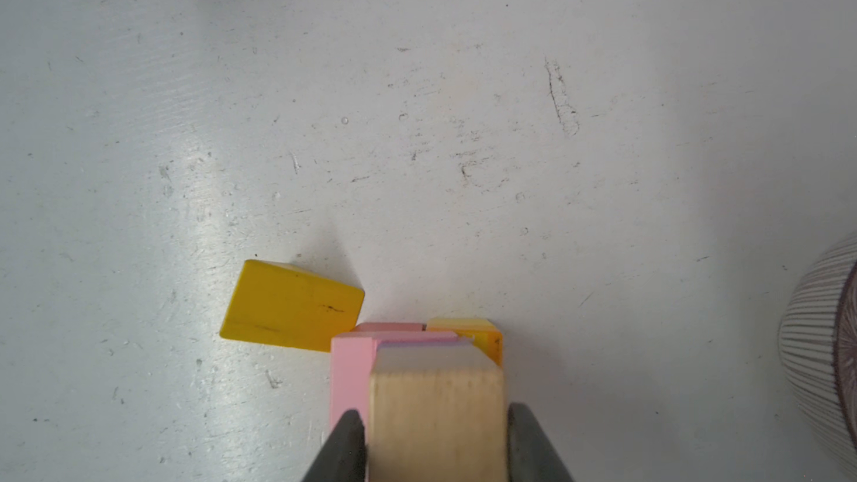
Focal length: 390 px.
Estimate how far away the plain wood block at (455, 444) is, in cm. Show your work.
Actual span ~ 2.9 cm
Opposite edges: (368, 446), (506, 443)
Span in pixels = sqrt((506 - 368)**2 + (446 - 443)**2) = 138 px
Depth = focal length * actual span / span in pixels = 390 * 2.9 / 138 = 8.2 cm
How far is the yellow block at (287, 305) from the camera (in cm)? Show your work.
Actual span ~ 5.4 cm
Opposite edges: (232, 298), (358, 315)
Span in pixels = sqrt((358 - 232)**2 + (315 - 298)**2) = 127 px
Depth = focal length * actual span / span in pixels = 390 * 5.4 / 127 = 16.6 cm
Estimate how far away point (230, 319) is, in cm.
15.2
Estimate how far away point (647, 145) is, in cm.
19.8
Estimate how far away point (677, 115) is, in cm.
20.1
